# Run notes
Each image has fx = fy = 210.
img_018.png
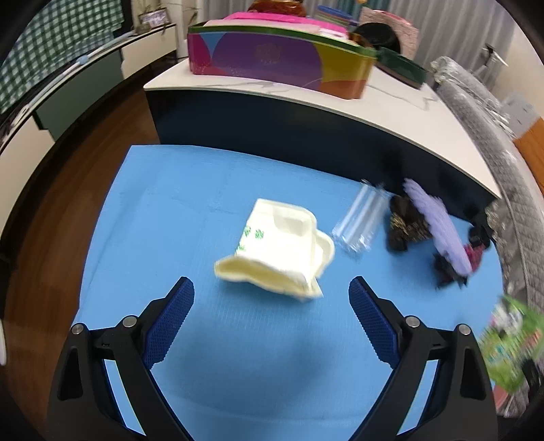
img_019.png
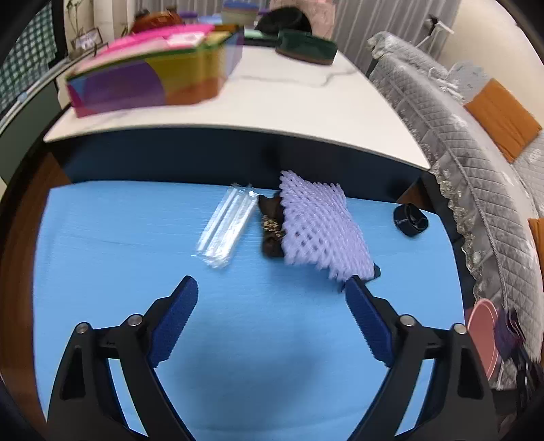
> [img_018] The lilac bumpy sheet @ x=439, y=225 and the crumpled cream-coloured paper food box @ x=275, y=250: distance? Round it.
I get 7 in.
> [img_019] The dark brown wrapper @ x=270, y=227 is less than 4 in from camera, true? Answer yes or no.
No.
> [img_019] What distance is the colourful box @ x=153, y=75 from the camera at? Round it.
About 6 in.
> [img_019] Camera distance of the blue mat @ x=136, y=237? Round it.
The depth is 8 in.
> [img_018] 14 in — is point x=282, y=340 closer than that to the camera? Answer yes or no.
Yes.
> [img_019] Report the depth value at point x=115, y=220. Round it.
It's about 9 in away.
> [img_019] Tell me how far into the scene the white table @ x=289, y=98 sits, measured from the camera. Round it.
It's about 9 in away.
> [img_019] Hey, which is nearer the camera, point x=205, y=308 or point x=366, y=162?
It's point x=205, y=308.
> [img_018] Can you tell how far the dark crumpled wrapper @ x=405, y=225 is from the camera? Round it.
Approximately 9 in.
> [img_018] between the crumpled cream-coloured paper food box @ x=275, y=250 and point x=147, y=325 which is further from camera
Farther: the crumpled cream-coloured paper food box @ x=275, y=250
